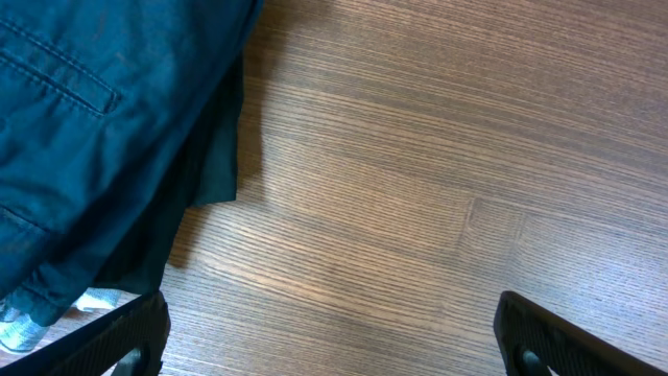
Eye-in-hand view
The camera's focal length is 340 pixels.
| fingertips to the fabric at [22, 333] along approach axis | 59mm |
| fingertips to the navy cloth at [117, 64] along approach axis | 86mm |
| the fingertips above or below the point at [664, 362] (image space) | above |
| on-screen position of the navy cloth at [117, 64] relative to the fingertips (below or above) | above |
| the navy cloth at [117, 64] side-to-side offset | left by 95mm |
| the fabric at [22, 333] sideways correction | left by 170mm |
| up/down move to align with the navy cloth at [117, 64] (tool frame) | up by 57mm |
